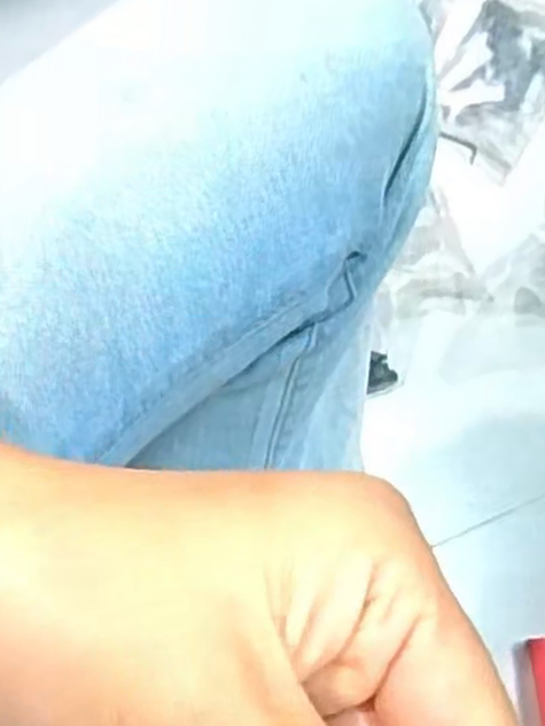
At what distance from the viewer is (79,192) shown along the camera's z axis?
302 mm

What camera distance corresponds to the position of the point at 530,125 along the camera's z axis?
790 millimetres

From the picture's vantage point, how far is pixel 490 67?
2.635ft

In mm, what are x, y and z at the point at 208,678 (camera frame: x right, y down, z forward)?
(-9, 42, 110)

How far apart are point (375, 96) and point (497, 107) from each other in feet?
1.697

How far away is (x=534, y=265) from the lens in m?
0.713

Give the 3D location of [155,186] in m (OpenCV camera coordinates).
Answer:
(-0.040, -0.055, 0.300)

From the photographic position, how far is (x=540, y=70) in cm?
80.0

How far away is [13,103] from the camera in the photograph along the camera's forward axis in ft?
1.031

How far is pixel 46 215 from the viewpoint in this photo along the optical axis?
302 millimetres

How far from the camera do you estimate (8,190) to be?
1.005 ft

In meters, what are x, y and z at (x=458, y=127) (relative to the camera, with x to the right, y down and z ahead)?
(0.150, -0.184, 0.791)

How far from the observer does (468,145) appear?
0.786m
